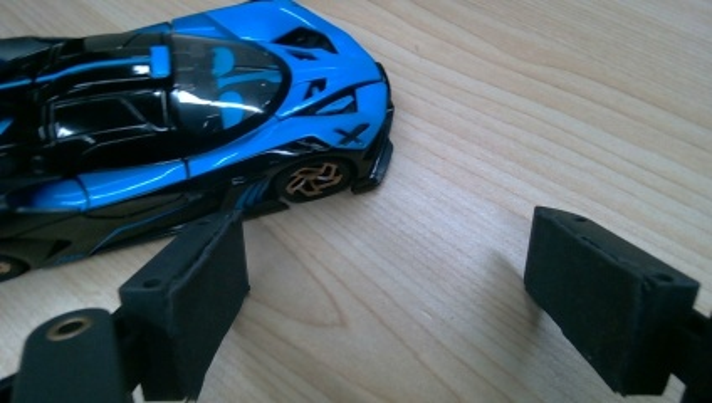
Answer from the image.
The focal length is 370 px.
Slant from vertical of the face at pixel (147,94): 69 degrees
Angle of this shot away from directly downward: 26 degrees
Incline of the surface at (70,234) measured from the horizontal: 83 degrees
